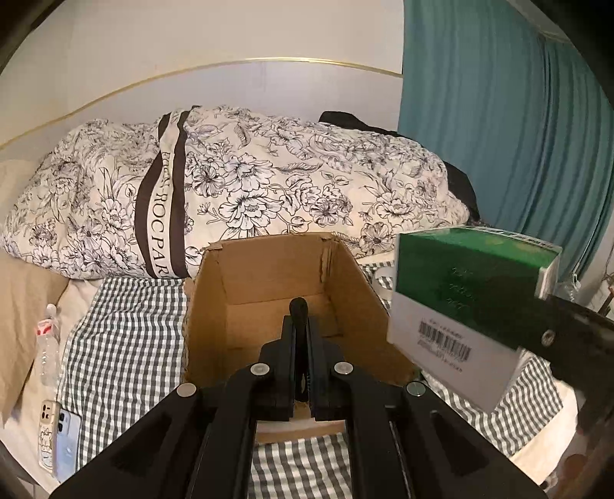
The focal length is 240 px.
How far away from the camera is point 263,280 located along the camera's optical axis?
41.5 cm

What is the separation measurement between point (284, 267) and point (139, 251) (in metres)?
0.33

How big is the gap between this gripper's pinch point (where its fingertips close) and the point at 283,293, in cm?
31.5

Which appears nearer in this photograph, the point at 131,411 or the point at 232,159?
the point at 131,411

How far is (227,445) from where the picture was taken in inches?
1.73

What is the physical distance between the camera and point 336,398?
0.217 feet

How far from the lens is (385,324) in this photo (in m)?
0.26

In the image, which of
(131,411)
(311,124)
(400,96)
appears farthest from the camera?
(400,96)

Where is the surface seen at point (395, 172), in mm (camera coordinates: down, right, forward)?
(-264, 287, 635)

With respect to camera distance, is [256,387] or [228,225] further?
[228,225]

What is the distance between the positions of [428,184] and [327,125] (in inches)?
15.18

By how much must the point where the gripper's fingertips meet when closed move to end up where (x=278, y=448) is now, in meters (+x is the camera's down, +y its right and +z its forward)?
(0.219, -0.030, 0.115)

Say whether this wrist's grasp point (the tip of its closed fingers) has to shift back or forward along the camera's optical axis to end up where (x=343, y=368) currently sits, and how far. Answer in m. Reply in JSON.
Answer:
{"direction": "back", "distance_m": 0.053}

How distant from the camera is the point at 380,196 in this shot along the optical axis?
1.930 ft

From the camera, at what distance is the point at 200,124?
567 millimetres

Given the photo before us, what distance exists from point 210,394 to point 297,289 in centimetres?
37.9

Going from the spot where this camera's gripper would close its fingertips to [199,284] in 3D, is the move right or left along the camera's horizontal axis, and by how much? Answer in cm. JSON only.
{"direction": "left", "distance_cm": 13.4}

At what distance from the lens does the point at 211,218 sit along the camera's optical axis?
0.47m

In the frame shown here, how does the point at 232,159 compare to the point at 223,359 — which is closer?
the point at 223,359

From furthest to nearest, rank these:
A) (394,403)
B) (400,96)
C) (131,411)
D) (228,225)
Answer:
(400,96) > (228,225) > (131,411) > (394,403)

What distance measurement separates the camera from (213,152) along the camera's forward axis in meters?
0.52

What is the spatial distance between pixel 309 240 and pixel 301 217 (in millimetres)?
143

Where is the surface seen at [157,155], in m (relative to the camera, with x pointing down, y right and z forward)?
(-0.274, -0.372, 0.487)

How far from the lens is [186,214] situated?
1.491 feet

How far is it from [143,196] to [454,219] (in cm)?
83.0

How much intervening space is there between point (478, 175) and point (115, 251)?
5.522 feet

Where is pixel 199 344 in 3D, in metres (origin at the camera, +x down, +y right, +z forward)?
(0.099, -0.119, 0.250)
